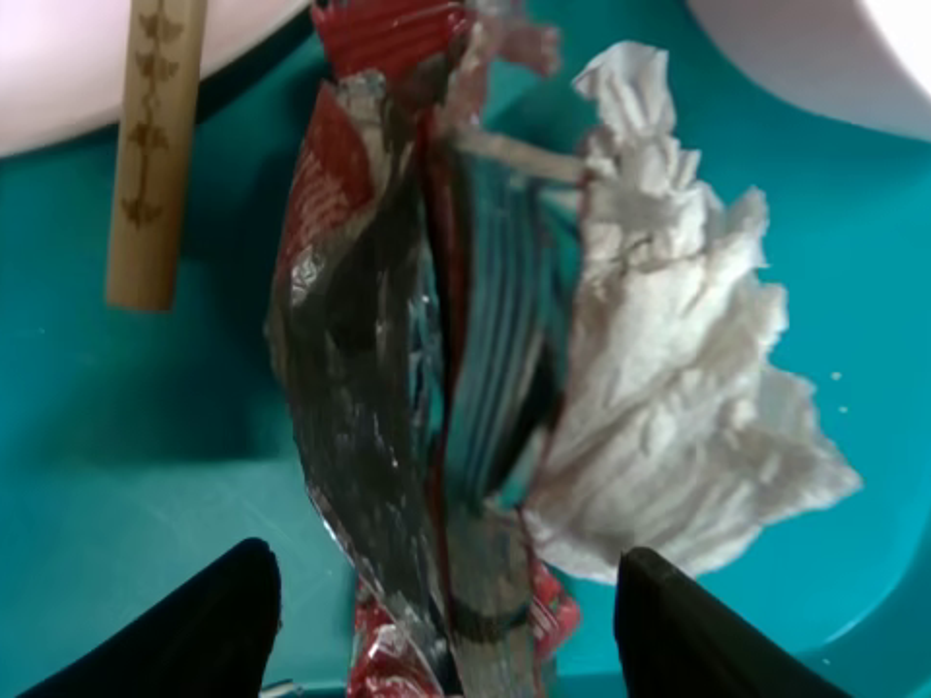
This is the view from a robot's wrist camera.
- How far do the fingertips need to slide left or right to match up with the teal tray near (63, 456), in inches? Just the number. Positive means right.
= -2.6
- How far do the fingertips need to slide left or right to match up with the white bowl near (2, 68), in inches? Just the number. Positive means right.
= -2.5
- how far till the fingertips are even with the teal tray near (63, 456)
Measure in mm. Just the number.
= 20
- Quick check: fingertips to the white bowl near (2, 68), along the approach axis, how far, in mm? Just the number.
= 26
